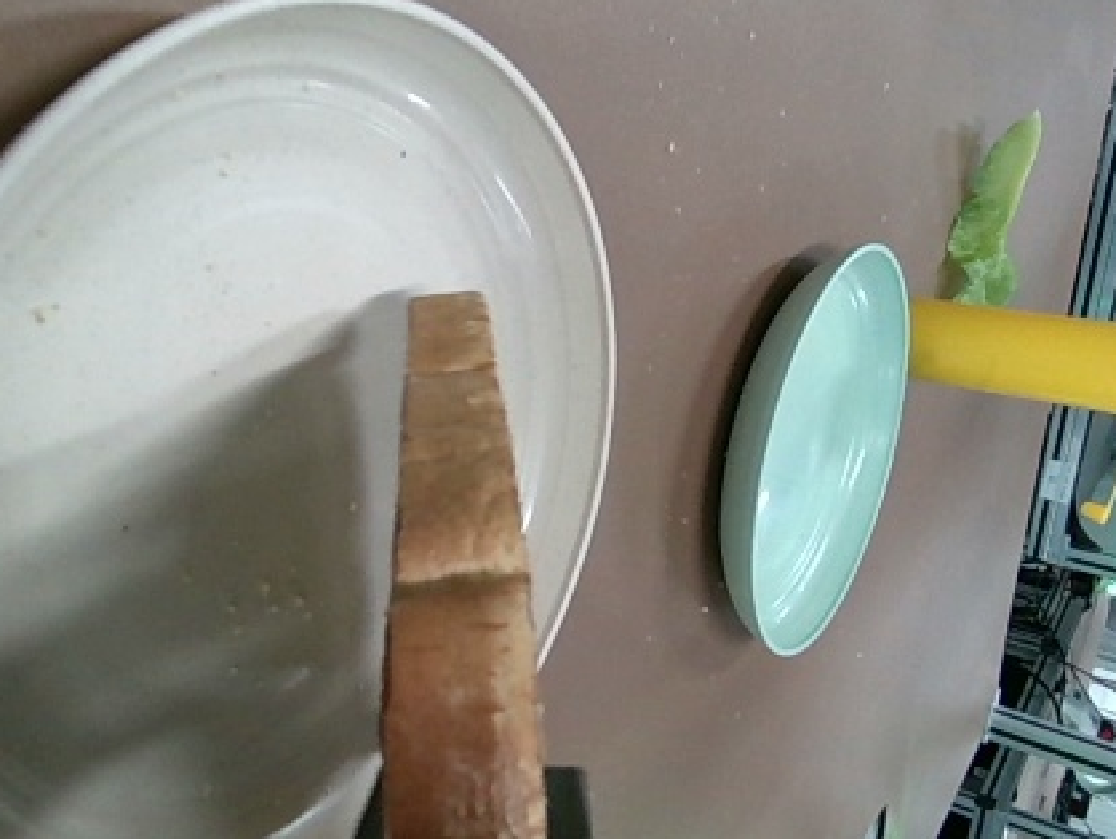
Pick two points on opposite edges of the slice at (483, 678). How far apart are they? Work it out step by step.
Actual size: about 1.8 cm
Edge pixels: (385, 678), (537, 678)
Apparent size = 537 - 385 = 152 px
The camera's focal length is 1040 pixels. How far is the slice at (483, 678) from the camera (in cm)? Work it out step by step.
Depth = focal length * actual size / apparent size = 1040 * 1.8 / 152 = 12.3 cm
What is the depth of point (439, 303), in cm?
20.5
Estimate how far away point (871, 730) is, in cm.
85.2
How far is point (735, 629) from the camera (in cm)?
52.0
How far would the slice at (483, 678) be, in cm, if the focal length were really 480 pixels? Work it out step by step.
Depth = focal length * actual size / apparent size = 480 * 1.8 / 152 = 5.7 cm
